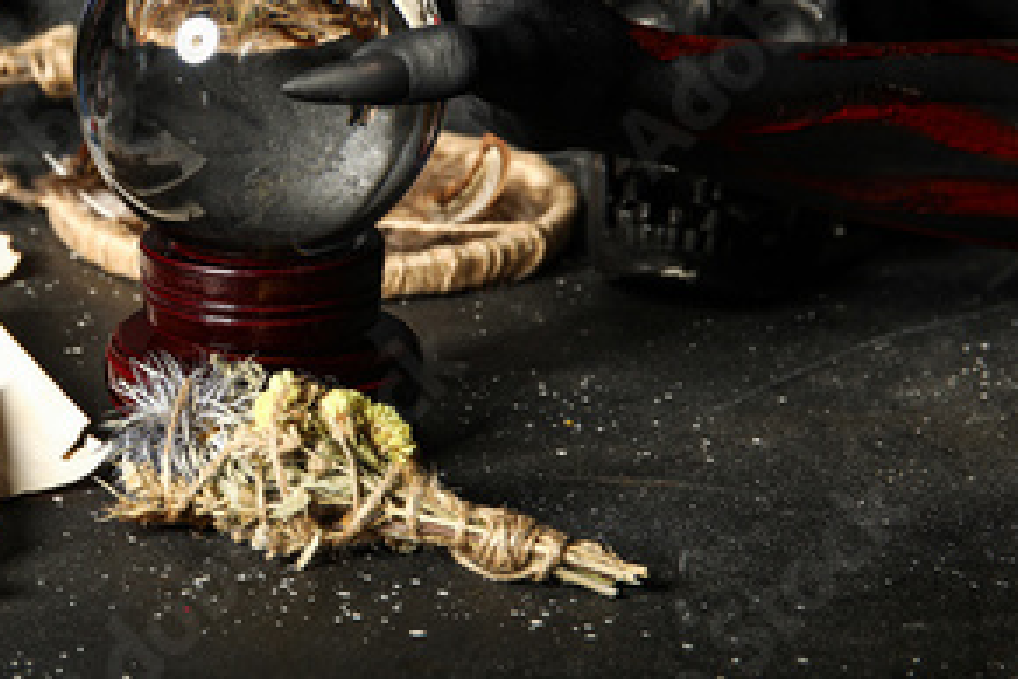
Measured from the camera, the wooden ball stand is 79.3 centimetres away.
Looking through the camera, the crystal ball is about 78.5 centimetres away.
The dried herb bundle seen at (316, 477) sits 73.6 centimetres from the camera.
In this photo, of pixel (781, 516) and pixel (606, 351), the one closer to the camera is pixel (781, 516).
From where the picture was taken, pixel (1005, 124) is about 83.1 centimetres away.
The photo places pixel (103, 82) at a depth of 80.9 centimetres.
